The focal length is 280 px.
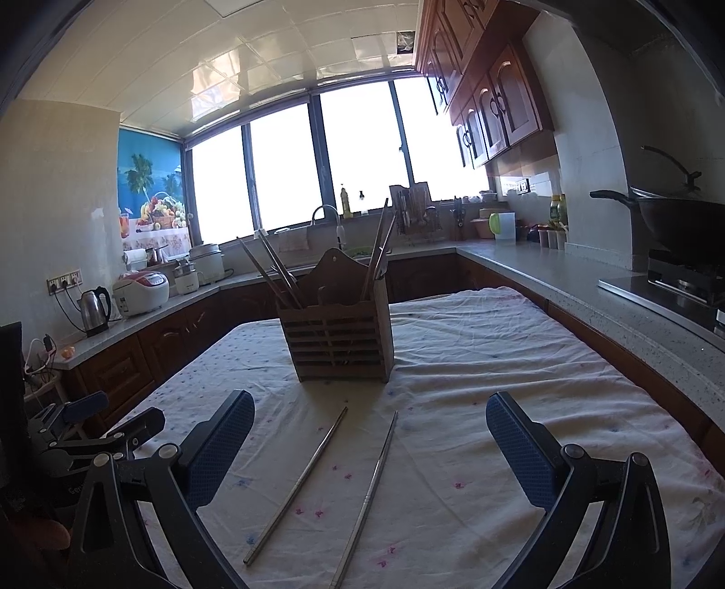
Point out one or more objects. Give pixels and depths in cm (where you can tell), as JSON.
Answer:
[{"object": "slatted wooden utensil holder", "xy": [338, 342], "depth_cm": 37.6}, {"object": "wok", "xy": [680, 218]}, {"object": "table", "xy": [521, 363], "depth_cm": 34.1}]

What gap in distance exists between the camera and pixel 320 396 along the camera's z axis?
362 millimetres

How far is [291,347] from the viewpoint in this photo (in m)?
0.399

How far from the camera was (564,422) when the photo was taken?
8.34 inches

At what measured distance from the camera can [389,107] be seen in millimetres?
1812

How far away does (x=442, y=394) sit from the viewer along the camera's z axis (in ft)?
1.055

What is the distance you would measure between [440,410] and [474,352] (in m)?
0.147

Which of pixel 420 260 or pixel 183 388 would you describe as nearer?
pixel 183 388

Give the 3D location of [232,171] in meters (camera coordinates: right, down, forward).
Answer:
(-1.211, -1.237, 2.048)

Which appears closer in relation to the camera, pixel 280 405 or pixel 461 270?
pixel 280 405

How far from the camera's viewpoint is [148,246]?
160.4 centimetres

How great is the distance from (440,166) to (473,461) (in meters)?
2.165

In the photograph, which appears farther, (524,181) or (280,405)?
(524,181)

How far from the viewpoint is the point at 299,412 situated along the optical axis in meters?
0.332

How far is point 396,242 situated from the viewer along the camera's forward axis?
72.33 inches

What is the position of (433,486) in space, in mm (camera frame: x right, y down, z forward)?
(54, 145, 193)

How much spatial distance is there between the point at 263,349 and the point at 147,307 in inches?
40.75

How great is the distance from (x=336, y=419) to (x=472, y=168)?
5.773 ft
